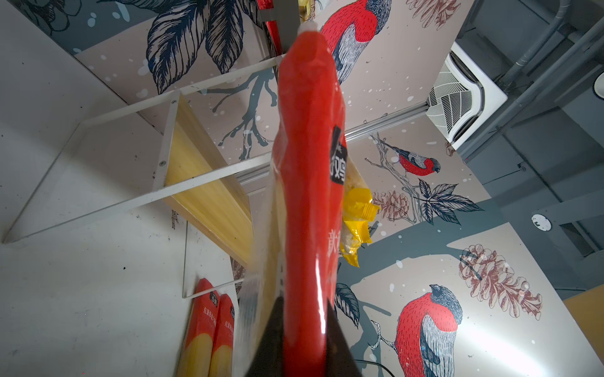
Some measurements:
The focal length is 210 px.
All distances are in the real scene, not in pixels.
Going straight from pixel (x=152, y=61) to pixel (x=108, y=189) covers 277 mm.
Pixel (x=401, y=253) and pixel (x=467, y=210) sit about 278 mm from each other.
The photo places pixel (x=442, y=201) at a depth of 770 mm.
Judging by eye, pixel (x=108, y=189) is 346 mm from the camera.
